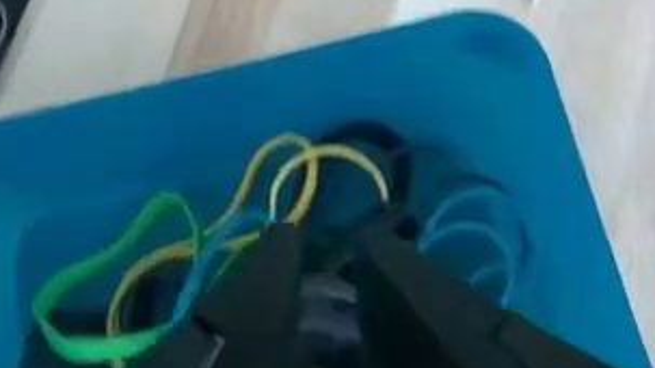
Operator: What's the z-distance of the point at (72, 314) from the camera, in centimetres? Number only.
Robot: 22.9
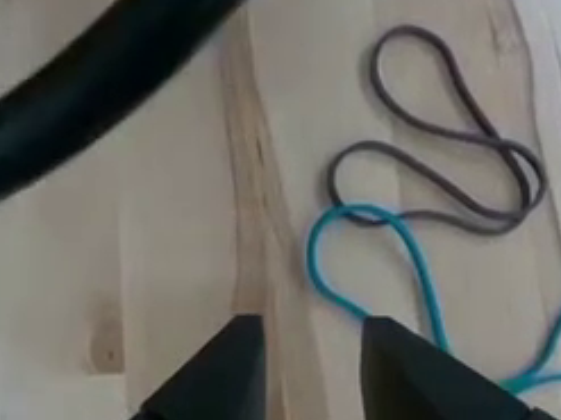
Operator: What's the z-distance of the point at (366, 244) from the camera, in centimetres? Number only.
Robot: 23.1
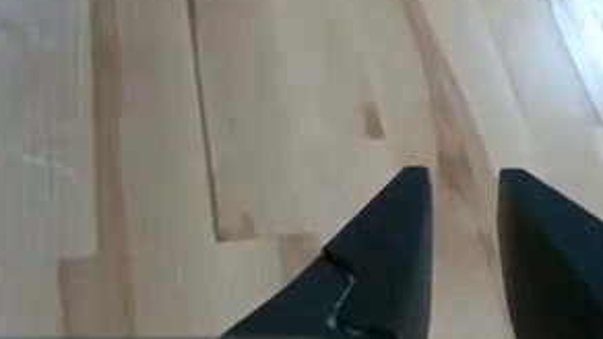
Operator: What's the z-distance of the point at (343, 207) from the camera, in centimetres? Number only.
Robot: 31.2
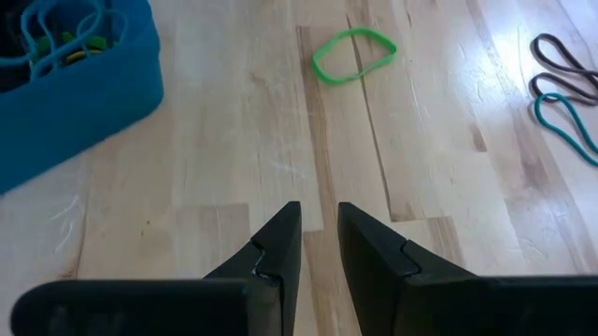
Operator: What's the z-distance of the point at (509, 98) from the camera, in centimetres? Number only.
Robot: 24.4
